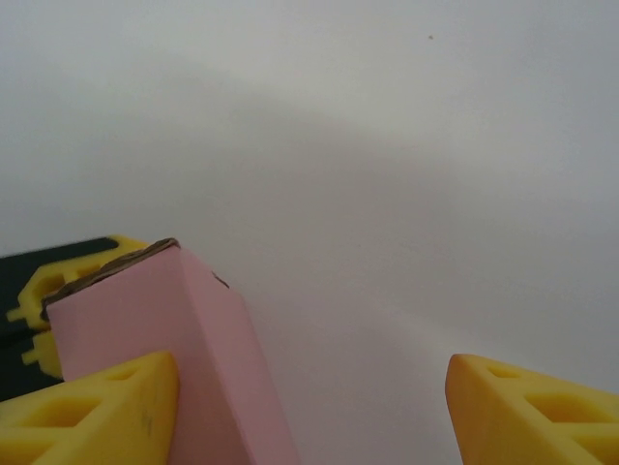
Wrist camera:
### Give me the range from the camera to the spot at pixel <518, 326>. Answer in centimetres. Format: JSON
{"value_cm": 17.3}

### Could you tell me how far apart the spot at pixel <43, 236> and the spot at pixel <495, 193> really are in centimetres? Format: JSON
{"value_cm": 26.6}

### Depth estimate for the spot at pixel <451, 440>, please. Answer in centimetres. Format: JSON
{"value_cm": 16.6}

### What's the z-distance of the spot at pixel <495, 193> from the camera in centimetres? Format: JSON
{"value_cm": 19.2}

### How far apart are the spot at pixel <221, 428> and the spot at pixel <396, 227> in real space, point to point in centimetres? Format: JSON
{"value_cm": 13.1}

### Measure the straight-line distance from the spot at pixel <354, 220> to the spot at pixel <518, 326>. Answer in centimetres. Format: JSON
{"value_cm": 9.3}

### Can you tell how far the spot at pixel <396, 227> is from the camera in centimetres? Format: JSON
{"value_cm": 19.6}

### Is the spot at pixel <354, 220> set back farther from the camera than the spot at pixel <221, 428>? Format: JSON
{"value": true}

